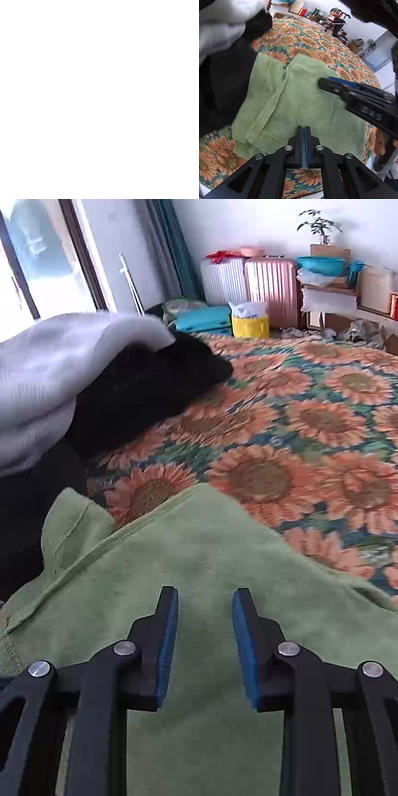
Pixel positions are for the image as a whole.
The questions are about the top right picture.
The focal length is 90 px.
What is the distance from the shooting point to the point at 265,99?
0.398ft

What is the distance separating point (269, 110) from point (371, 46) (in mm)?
3353

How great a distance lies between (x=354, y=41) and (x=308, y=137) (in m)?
2.969

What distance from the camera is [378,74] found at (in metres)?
2.613

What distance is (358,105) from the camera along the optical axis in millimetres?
85

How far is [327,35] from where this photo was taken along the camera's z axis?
0.372m

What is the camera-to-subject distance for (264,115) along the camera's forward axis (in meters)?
0.110

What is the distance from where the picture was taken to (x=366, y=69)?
432 mm

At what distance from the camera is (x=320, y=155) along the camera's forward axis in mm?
63

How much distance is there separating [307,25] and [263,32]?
23.2 cm

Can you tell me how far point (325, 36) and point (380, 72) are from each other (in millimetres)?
3817

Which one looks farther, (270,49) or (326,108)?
(270,49)

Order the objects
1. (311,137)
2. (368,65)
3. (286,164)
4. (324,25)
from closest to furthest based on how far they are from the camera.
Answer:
(286,164)
(311,137)
(324,25)
(368,65)

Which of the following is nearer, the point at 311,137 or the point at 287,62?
the point at 311,137

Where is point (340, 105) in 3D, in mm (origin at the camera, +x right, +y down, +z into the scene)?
(70, 10, 145)

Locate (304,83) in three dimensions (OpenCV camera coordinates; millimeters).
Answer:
(10, -27, 154)

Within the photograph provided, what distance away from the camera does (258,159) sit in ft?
0.181
